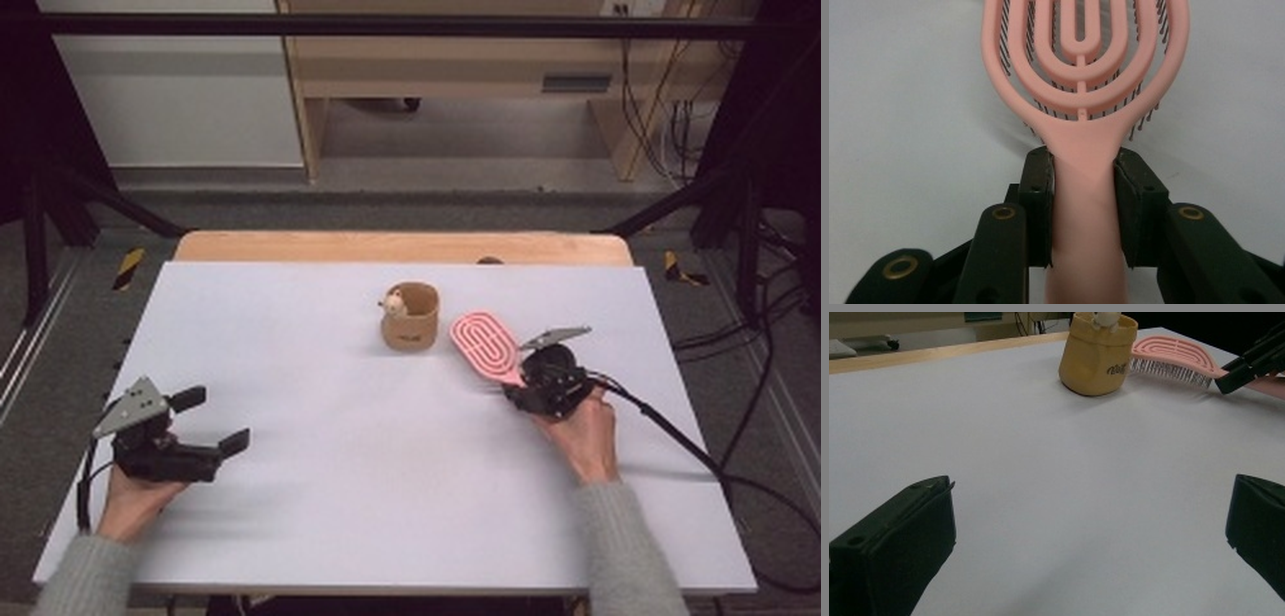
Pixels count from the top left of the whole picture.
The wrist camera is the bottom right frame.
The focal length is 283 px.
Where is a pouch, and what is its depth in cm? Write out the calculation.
Position in the image: (1097, 354)
Edges: (1065, 343), (1129, 361)
Apparent size = sqrt((1129 - 1065)^2 + (361 - 343)^2) = 66 px
True size: about 7.6 cm
Distance from the camera = focal length * true size / apparent size = 283 * 7.6 / 66 = 32.6 cm
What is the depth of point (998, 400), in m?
0.300
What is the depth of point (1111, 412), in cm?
31.4
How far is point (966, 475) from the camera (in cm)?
21.1
